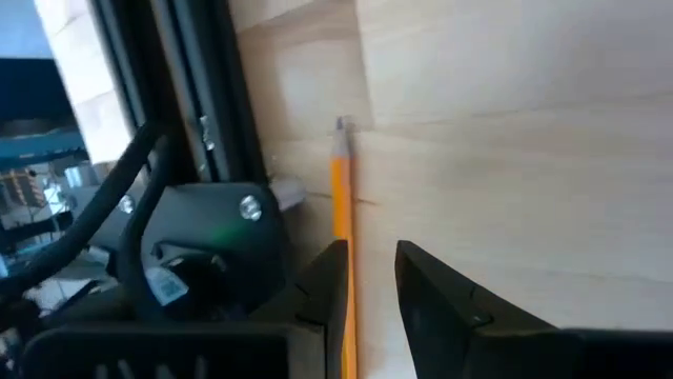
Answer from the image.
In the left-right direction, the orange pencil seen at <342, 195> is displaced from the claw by 0.009 m to the left.
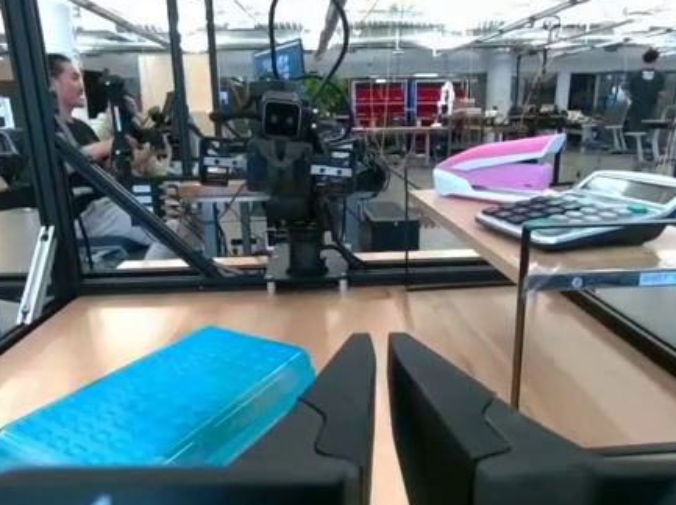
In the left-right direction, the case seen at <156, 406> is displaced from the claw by 0.139 m to the left.
